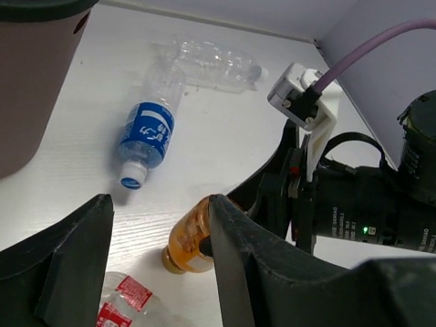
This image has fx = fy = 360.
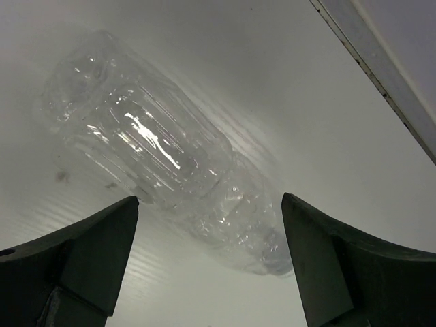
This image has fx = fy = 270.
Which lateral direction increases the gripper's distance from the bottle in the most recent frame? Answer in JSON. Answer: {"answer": "right"}
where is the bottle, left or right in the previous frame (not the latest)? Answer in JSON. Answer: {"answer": "left"}
